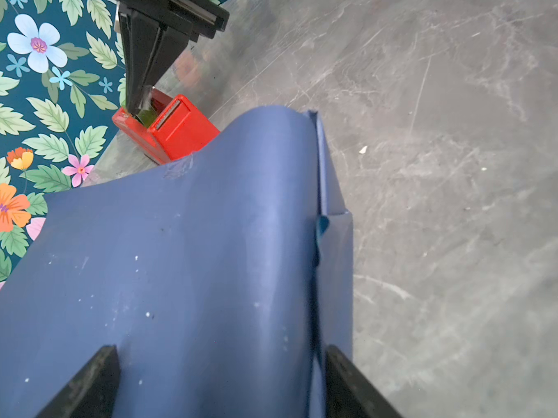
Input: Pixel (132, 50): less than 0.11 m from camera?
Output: no
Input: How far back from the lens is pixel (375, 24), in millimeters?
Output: I'd say 270 mm.
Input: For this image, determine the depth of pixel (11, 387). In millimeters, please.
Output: Pixel (11, 387) sits about 109 mm away.
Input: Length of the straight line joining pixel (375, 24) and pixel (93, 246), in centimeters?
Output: roughly 29.1 cm
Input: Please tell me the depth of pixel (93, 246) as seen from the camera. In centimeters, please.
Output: Roughly 14.6 cm.
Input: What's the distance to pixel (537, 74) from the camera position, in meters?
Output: I'd estimate 0.176 m.
